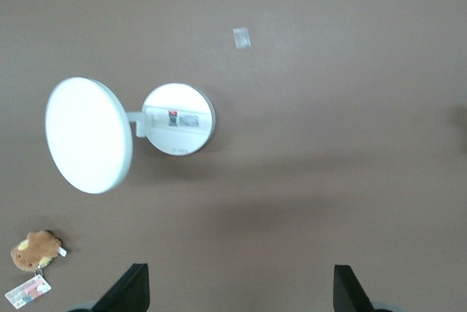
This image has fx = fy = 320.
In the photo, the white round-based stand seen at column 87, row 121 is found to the left of the gripper.
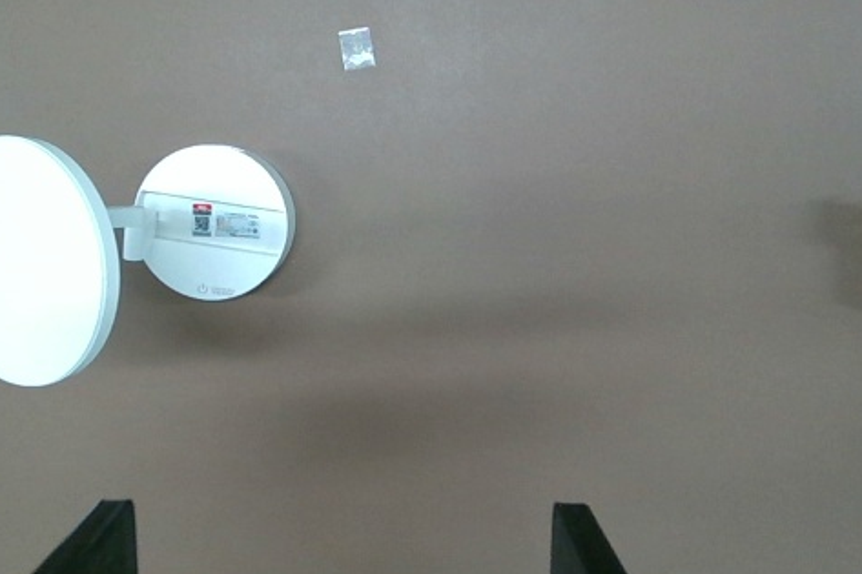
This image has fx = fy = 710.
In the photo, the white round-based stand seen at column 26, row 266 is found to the left of the gripper.
